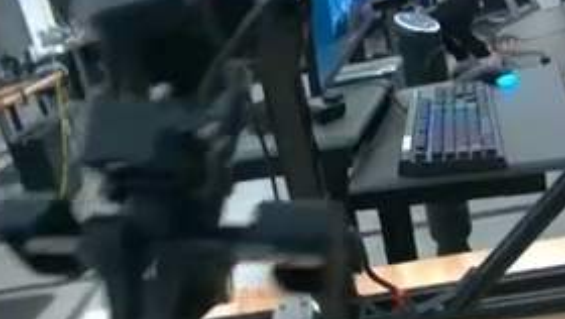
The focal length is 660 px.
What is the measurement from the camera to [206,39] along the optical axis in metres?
0.34

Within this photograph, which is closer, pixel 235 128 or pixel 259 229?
pixel 259 229

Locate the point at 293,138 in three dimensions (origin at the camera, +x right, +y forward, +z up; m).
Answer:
(0.010, 0.704, 0.021)

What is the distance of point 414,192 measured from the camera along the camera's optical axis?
3.690 ft

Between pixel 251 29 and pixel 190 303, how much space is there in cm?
16.2

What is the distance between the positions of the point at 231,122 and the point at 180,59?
0.04m

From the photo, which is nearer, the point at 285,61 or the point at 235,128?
the point at 235,128

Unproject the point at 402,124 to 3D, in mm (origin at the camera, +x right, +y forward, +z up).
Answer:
(239, 1392, 68)

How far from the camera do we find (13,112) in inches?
182.61

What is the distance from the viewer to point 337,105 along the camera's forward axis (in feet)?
4.03

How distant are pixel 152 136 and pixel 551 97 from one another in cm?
132.3

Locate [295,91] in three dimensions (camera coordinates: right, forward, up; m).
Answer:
(0.011, 0.688, 0.067)

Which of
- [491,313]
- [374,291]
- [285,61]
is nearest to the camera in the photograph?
[285,61]

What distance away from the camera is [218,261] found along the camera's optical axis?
31.8 cm

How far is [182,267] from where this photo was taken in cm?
31.3

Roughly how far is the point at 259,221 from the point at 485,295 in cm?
54.2

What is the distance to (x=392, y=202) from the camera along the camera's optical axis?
3.702 ft

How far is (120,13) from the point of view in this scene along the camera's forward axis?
0.31 m

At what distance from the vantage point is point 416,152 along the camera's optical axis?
3.853 feet

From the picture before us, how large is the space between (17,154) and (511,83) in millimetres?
3440

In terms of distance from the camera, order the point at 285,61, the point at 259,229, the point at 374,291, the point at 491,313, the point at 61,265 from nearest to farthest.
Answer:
the point at 259,229, the point at 61,265, the point at 285,61, the point at 491,313, the point at 374,291

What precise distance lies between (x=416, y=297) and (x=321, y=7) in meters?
0.59

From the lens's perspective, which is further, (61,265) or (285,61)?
(285,61)
